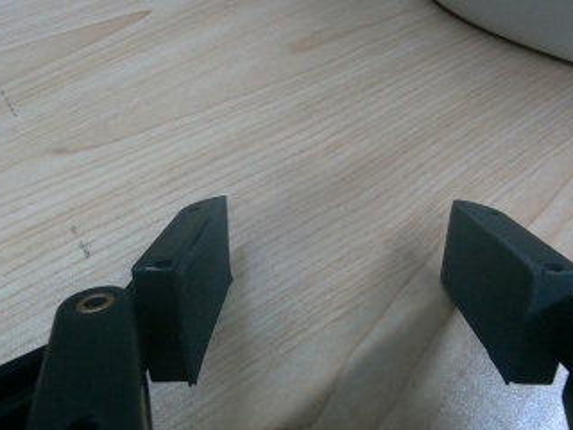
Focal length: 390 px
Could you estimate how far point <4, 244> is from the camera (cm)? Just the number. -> 11.4
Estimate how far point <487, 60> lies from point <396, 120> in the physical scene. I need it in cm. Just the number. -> 5.2
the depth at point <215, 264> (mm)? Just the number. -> 84
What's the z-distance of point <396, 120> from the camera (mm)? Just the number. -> 135
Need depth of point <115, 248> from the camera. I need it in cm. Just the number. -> 11.3
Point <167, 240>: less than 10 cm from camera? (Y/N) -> Y
